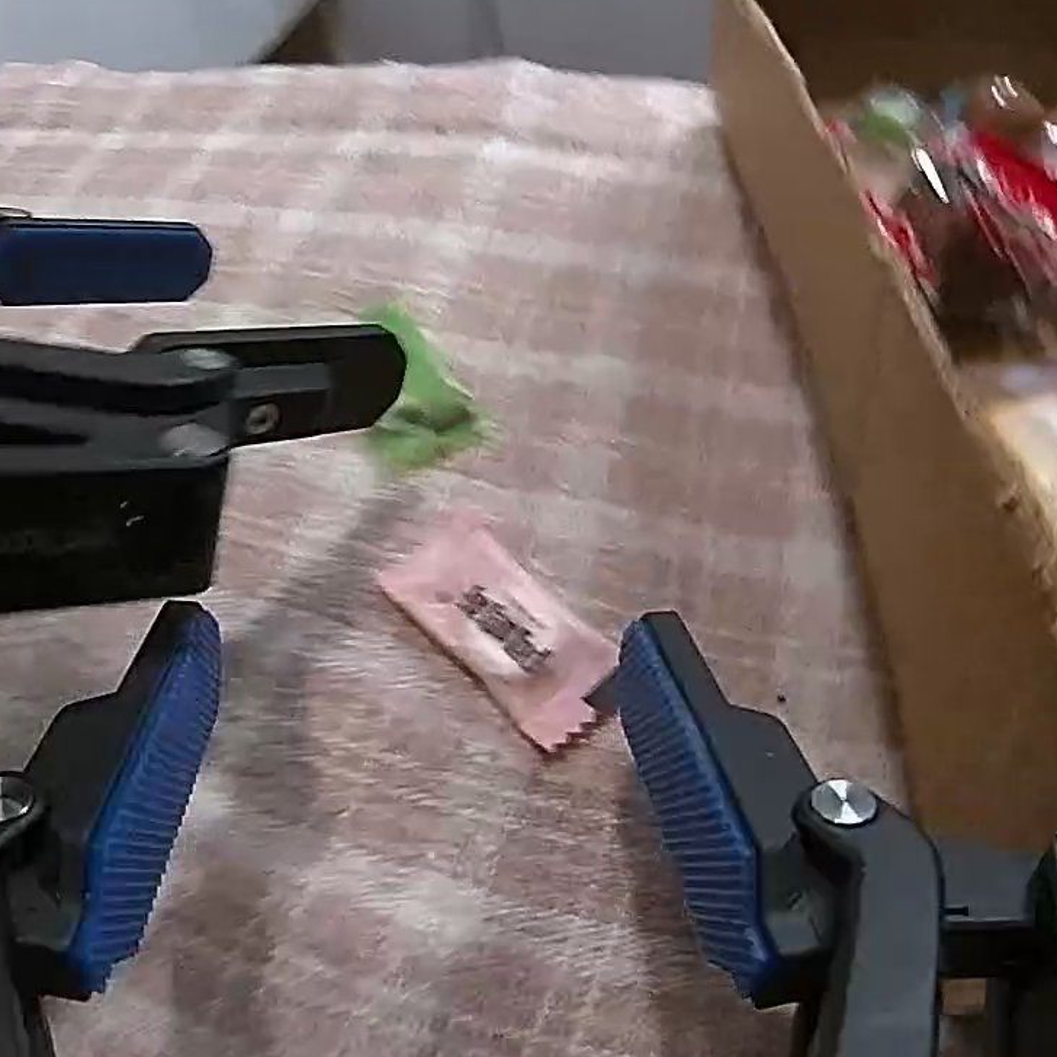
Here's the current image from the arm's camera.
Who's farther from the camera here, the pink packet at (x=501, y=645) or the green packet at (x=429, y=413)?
The green packet.
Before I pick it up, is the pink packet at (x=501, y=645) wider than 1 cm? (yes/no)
Yes.
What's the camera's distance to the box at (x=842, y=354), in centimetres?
15.3 cm.
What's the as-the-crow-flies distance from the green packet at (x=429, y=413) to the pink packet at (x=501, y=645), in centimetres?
5.9 cm.
